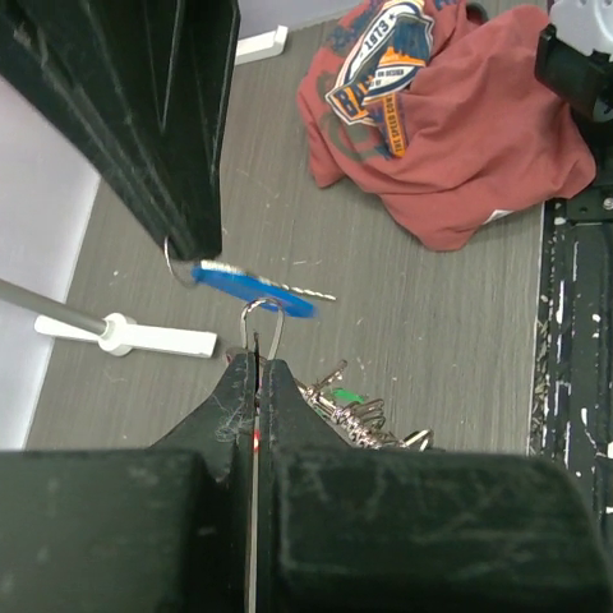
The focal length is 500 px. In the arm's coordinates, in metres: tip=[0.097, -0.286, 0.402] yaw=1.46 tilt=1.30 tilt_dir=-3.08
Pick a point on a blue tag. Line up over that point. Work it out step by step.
Blue tag: pixel (229, 280)
Where the gripper would land: (476, 459)
Offset right in the picture ≈ -0.003 m
Offset up in the picture ≈ 0.025 m
Picture right, in the arm's axes = (cos(yaw), sin(yaw)) = (cos(1.46), sin(1.46)) = (0.111, 0.994)
Picture up, in the arm's axes = (-sin(yaw), cos(yaw)) = (-0.994, 0.111)
Move = offset right * picture right + offset up * picture up = -0.003 * (0.111, 0.994) + 0.025 * (-0.994, 0.111) = (-0.025, 0.000) m
Goal = tip + move = (0.097, -0.286) + (-0.025, 0.000) = (0.072, -0.286) m
Length of the move = sqrt((-0.025)^2 + 0.000^2) = 0.025 m
Lined up before moving (within 0.02 m)? 0.025 >= 0.02, so no
